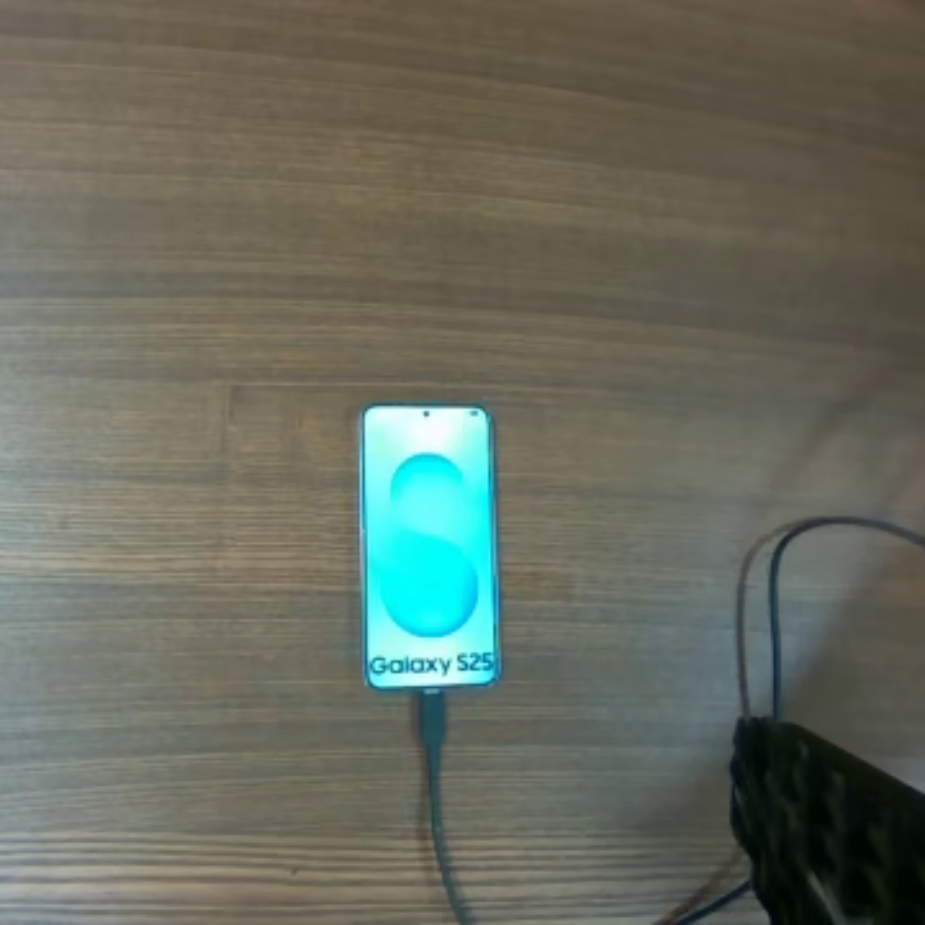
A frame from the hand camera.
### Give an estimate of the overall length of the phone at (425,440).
I make the phone at (425,440) about 14.4 cm.

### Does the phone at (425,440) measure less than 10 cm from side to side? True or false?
true

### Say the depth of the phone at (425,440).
I'd estimate 43.7 cm.

